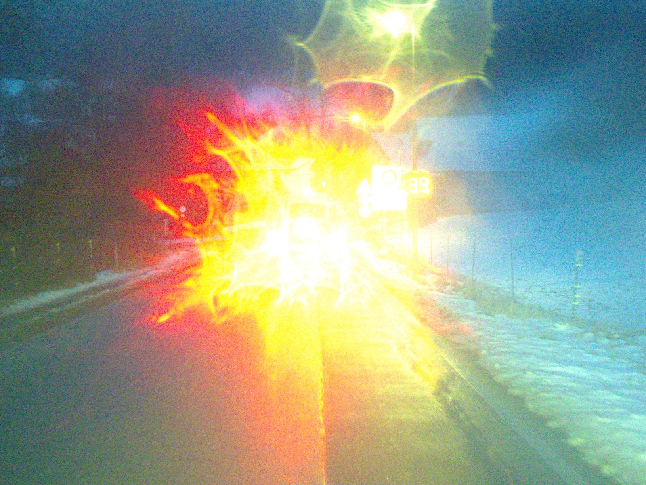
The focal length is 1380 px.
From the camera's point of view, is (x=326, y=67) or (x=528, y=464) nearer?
(x=528, y=464)

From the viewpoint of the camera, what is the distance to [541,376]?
1206 centimetres

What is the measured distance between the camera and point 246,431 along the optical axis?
8924 mm

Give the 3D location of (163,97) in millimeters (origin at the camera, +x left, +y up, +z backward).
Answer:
(8197, 7434, -71371)

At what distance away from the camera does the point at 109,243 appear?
48248 millimetres

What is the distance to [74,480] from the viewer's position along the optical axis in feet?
24.6

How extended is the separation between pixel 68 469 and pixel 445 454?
2212 mm

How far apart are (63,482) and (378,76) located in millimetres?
43378

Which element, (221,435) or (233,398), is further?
(233,398)

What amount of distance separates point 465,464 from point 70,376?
518 cm

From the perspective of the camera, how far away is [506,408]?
403 inches

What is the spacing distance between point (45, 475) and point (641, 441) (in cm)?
353

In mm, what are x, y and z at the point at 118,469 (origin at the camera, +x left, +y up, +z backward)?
(1130, -1248, -7668)

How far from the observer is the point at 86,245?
132ft

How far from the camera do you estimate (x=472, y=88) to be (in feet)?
163

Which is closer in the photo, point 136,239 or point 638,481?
point 638,481

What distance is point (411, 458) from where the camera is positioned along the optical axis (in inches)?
318

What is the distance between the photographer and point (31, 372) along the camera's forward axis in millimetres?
13115

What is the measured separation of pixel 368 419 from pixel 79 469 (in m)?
2.52

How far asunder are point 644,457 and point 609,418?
153 centimetres

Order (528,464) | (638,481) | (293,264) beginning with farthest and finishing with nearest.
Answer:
(293,264)
(528,464)
(638,481)

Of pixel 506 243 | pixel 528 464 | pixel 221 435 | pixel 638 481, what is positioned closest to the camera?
pixel 638 481

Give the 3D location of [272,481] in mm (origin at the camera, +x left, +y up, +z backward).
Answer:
(275, -1287, -7518)
